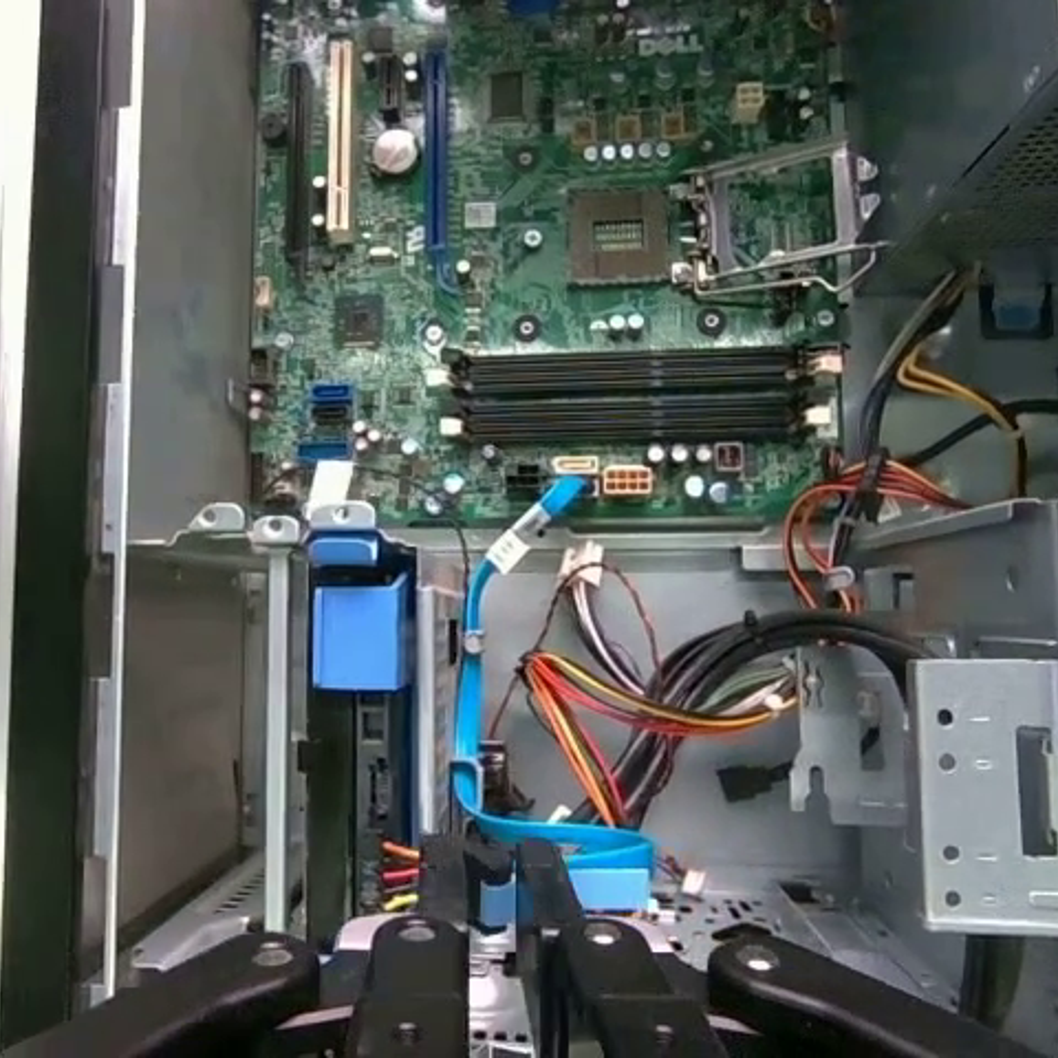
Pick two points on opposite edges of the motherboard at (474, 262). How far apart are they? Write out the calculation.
True span ≈ 24.3 cm
Endpoints: (258, 262), (847, 262)
Apparent span = 847 - 258 = 589 px
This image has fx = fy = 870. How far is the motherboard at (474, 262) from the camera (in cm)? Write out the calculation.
Depth = focal length · true span / apparent span = 870 · 24.3 / 589 = 35.9 cm
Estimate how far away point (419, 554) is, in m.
0.236
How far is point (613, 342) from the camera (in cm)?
36.1
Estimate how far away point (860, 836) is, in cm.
33.4
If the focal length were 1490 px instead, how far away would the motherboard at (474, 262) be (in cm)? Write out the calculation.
Depth = focal length · true span / apparent span = 1490 · 24.3 / 589 = 61.5 cm
